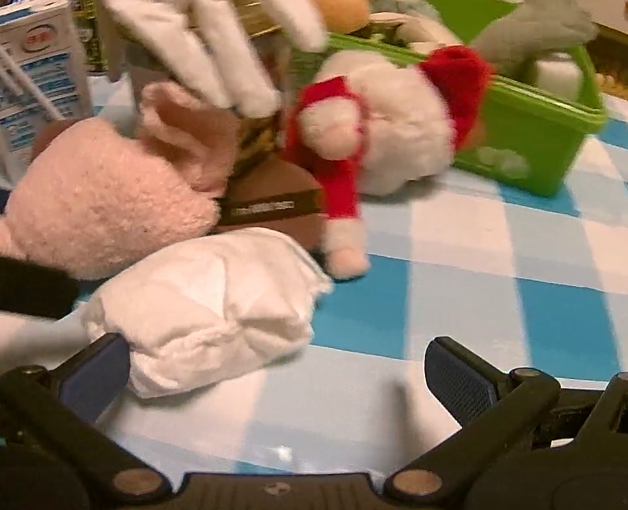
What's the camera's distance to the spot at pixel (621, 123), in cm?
36.1 centimeters.
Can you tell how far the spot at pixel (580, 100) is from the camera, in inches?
10.3 inches.
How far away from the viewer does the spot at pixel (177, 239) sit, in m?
0.181 meters.
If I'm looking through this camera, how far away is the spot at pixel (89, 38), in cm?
32.7 centimeters.
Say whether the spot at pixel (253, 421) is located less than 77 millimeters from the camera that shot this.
Nope.
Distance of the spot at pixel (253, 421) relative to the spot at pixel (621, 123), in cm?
40.4 centimeters.
